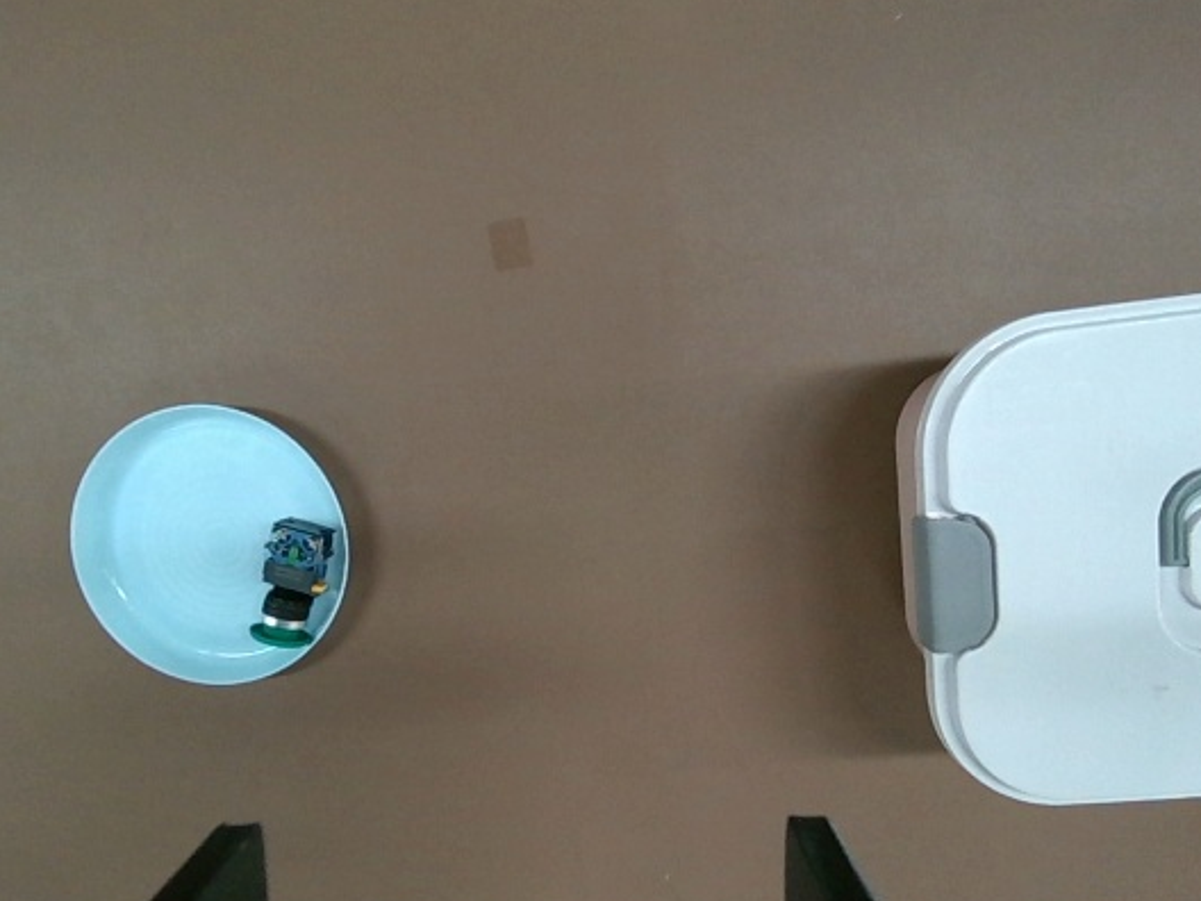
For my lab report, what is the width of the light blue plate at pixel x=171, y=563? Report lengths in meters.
about 0.188 m
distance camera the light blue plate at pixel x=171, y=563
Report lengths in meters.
about 0.593 m
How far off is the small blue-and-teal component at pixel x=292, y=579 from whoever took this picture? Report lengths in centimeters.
about 55.6 cm
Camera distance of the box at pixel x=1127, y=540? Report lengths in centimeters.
about 40.3 cm
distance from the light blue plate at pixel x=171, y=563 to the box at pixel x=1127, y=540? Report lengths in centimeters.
about 56.3 cm
